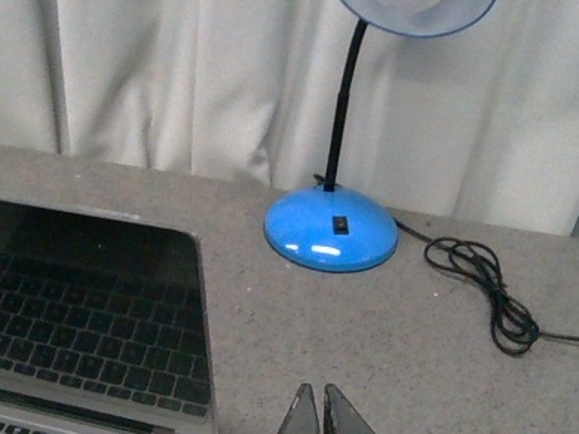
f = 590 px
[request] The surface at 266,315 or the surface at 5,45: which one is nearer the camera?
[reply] Going with the surface at 266,315.
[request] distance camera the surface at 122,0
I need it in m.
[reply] That's 0.633 m.
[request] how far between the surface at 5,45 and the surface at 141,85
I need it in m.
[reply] Estimated: 0.155 m.
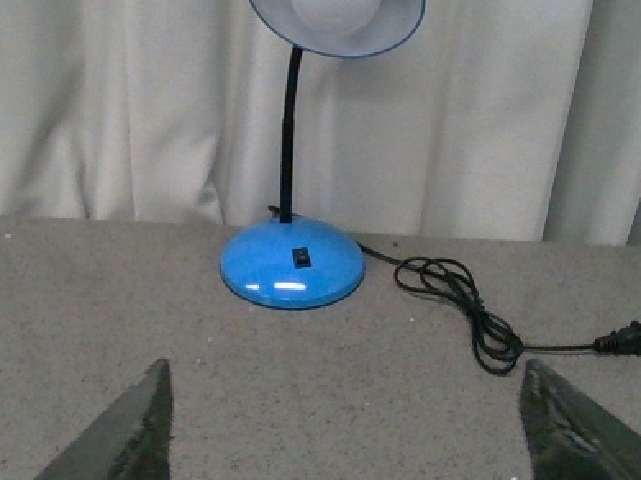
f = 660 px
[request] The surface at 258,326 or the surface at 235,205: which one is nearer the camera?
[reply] Going with the surface at 258,326.
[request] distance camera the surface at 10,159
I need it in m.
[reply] That's 0.673 m.
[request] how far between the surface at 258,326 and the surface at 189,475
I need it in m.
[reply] Estimated: 0.161 m.
